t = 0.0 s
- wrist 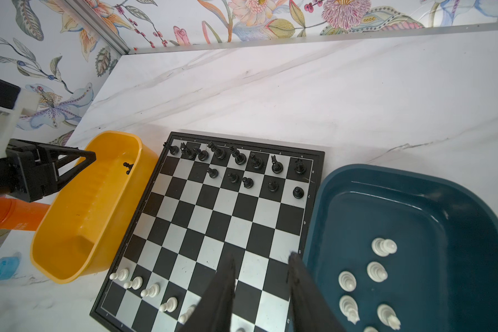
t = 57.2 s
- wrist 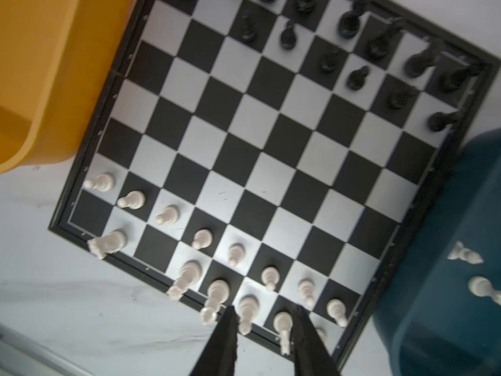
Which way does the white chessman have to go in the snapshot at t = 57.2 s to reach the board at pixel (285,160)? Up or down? Up
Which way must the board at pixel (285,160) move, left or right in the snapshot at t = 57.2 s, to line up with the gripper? Left
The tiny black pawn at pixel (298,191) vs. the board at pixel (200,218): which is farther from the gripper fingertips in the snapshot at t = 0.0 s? The board
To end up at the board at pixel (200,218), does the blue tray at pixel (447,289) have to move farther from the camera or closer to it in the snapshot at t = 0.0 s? Farther
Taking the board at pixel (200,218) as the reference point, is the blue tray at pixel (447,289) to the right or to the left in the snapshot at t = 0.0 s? Right
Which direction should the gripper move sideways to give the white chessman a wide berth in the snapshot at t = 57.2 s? Right
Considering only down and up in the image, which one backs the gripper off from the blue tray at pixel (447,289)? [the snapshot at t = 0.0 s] Up
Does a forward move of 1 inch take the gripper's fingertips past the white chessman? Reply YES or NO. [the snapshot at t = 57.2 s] NO
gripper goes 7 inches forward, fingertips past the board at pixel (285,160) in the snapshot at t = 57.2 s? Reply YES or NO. YES
